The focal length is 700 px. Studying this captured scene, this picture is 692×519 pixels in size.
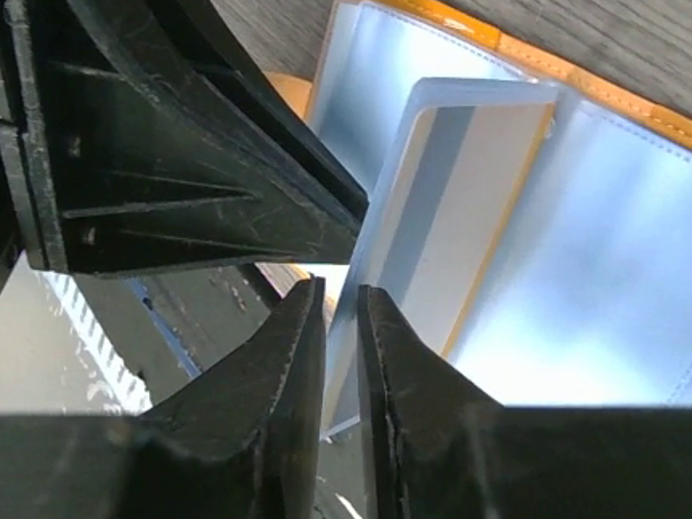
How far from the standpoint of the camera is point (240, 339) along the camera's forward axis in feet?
0.936

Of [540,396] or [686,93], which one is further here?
[540,396]

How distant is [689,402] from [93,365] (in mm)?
303

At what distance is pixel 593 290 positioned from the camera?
0.557 feet

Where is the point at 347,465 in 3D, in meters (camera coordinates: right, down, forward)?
(0.001, 0.073, 0.253)

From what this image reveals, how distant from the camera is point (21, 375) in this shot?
44.9 centimetres

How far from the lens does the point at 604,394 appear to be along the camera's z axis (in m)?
0.173

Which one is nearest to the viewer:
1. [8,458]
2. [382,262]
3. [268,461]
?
[8,458]

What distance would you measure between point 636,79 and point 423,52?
2.36 inches

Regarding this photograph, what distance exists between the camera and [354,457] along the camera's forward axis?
250 mm

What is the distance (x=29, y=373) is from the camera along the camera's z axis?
0.440m

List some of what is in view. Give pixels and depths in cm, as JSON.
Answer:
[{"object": "grey credit card", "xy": [466, 216], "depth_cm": 16.7}]

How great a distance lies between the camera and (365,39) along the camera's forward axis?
0.684 feet

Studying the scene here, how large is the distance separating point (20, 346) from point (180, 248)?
310 millimetres

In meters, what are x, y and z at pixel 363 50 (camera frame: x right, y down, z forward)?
(0.005, -0.064, 0.210)

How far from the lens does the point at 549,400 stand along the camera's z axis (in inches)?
7.24

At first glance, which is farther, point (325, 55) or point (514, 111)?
point (325, 55)

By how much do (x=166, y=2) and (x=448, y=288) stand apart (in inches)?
3.87
